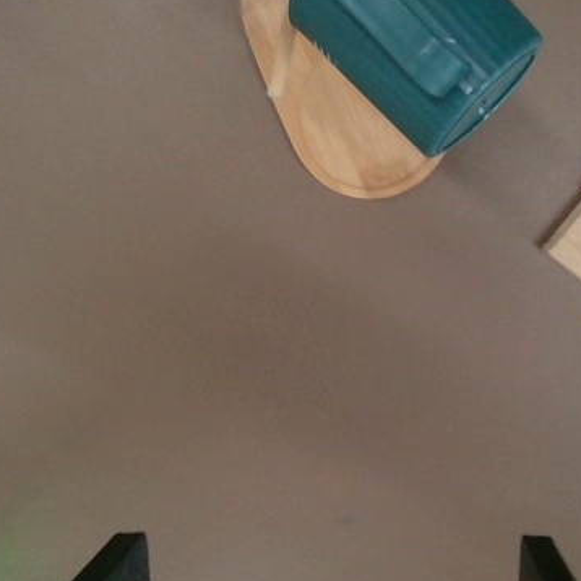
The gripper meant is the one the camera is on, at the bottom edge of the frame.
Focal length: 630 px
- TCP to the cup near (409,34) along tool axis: 0.11 m
